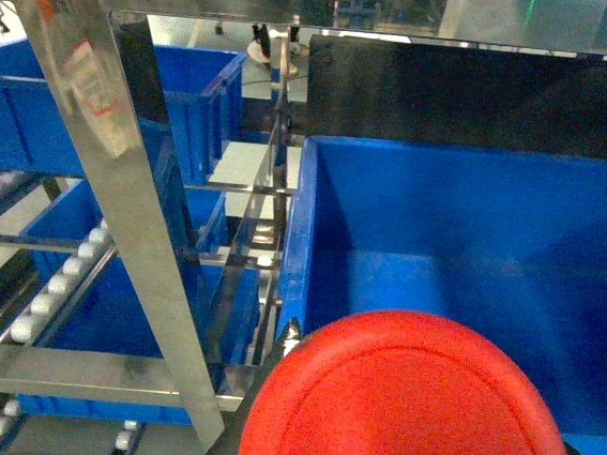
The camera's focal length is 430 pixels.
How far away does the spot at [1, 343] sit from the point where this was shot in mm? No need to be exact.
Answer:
approx. 491 mm
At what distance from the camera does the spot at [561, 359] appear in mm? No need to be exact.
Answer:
approx. 473 mm
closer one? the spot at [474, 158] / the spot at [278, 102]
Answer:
the spot at [474, 158]
